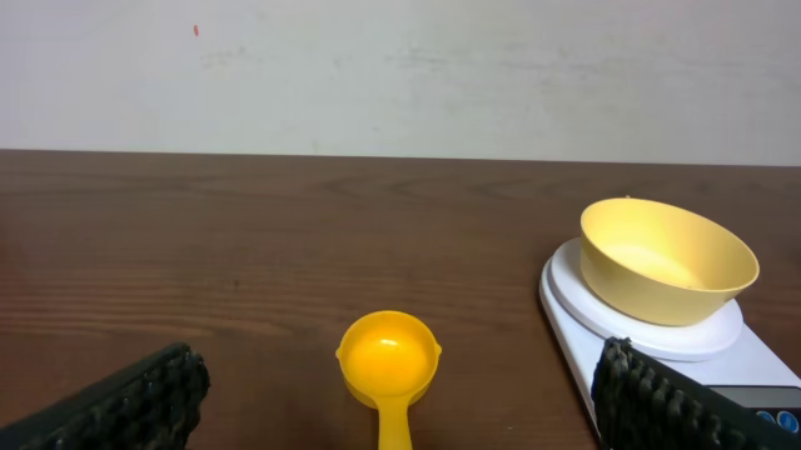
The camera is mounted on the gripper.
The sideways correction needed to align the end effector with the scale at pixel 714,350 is 212 mm right.
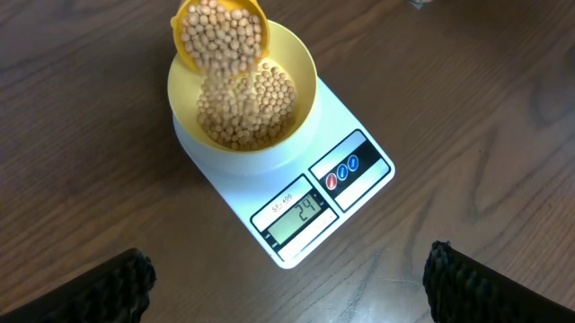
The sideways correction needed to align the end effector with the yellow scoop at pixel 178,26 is 75 mm left.
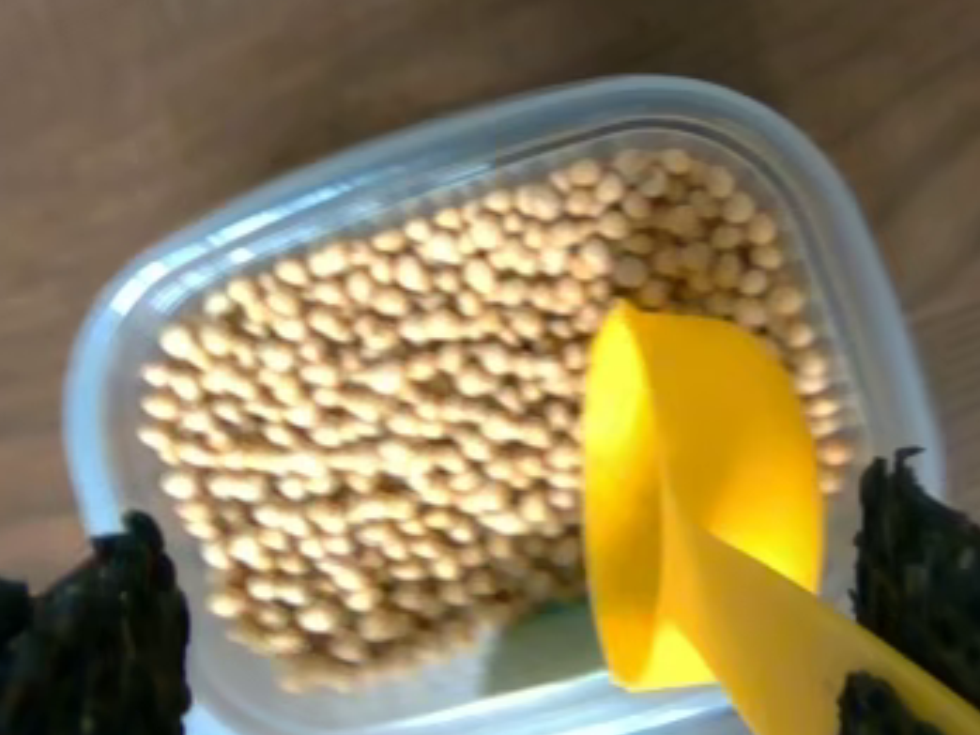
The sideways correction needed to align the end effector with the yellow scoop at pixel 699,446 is 34 mm right.
